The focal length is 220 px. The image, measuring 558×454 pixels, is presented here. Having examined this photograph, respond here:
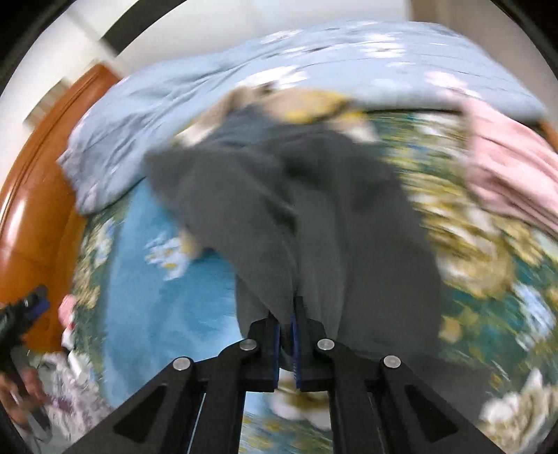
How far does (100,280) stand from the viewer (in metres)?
0.60

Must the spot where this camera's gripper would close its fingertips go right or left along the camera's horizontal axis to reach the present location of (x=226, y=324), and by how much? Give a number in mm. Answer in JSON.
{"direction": "left", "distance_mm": 94}

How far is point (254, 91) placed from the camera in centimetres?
38.8

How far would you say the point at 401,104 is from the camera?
0.35 meters

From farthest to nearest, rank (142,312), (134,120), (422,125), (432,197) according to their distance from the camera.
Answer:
1. (134,120)
2. (142,312)
3. (422,125)
4. (432,197)

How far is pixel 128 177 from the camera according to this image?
2.162ft

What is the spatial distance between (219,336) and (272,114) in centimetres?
43.5

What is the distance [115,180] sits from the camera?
0.68 metres

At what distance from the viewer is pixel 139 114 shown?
2.063ft

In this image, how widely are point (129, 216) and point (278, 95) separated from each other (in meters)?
0.65

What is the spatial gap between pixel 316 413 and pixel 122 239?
762 mm

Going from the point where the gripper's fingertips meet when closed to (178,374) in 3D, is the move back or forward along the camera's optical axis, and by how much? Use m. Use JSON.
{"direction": "back", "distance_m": 0.069}

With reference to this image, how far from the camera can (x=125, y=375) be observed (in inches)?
16.07

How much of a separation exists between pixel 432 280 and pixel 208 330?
1.206 feet

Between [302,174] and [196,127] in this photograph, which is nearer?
[302,174]

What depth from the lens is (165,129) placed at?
1.904 ft

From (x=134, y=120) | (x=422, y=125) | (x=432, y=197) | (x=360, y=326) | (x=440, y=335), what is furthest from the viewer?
(x=134, y=120)

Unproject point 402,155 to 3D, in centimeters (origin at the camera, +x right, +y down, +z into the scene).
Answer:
(22.8, -16.5, 33.0)

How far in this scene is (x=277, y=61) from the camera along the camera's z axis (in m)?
0.50

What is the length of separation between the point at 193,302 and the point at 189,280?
0.05m

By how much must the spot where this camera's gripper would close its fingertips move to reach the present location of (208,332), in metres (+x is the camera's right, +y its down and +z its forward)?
(-0.132, 0.124, 0.220)

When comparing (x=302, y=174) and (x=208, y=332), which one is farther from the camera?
(x=208, y=332)

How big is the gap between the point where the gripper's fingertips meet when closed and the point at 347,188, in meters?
0.14

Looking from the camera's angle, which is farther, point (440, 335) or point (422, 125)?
point (422, 125)

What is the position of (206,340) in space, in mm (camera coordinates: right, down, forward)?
(-134, 174, 345)

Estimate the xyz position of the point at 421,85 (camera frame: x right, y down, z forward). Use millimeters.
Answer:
(316, -356, 303)

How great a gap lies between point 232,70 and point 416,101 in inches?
24.89
